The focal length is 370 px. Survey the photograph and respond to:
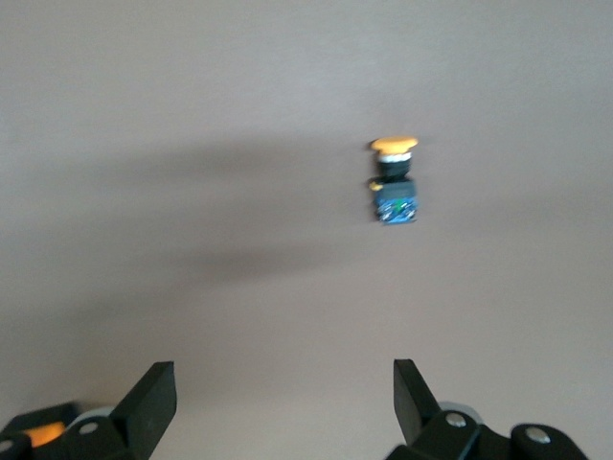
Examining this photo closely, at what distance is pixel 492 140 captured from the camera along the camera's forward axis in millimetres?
351

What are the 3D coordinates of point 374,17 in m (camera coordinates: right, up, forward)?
(0.055, 0.182, 0.313)

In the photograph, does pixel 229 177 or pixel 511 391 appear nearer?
pixel 229 177

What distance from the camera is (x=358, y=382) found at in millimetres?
425

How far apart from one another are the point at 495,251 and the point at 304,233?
20.2cm

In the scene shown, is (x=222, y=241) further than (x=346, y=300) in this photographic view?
No

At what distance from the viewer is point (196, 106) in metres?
0.33

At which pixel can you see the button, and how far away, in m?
(394, 182), 0.336 m

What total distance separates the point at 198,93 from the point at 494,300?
14.47 inches

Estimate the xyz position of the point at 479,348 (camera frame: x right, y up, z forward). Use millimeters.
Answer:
(195, -134, 422)

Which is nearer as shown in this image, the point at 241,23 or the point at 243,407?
the point at 241,23

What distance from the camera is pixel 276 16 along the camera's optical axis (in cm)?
30.8

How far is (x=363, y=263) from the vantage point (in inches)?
15.00

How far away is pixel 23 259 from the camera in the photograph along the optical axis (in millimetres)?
357

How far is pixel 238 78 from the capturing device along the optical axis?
1.053 ft

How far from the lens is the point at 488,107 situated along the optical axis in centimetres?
34.2

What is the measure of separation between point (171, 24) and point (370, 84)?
0.17 metres

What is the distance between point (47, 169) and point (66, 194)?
0.087 ft
